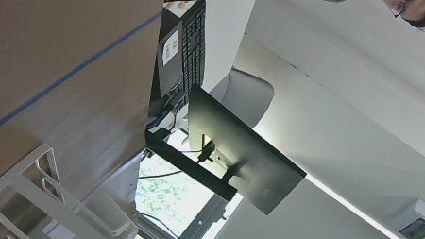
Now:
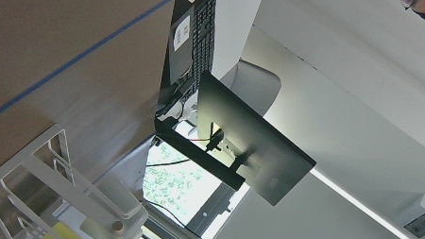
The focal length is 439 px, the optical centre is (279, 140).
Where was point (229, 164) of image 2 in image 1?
[221, 175]
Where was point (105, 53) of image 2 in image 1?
[91, 72]
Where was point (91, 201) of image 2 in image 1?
[79, 220]
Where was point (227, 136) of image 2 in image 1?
[218, 147]
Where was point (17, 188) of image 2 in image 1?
[5, 208]
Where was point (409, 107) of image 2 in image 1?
[402, 112]
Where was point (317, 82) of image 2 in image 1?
[310, 89]
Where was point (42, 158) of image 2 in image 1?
[29, 177]
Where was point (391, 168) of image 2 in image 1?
[385, 174]
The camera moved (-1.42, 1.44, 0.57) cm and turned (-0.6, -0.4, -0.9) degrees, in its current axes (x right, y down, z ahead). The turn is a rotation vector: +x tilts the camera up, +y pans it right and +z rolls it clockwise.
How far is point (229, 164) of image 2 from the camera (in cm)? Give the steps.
Match in image 1: (221, 175)
Lens distortion: small
Corrected for the turn = (221, 175) rotated by (0.6, 0.4, 0.9) degrees = (224, 169)
Disparity in x = 224 − 229 = -5 px, too small to triangulate
Depth by eye ≈ 129.4 cm
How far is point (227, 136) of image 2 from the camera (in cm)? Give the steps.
Match in image 1: (218, 147)
Lens distortion: small
Corrected for the turn = (218, 147) rotated by (0.6, 0.4, 0.9) degrees = (221, 141)
Disparity in x = 221 − 227 = -6 px, too small to triangulate
Depth by eye ≈ 112.2 cm
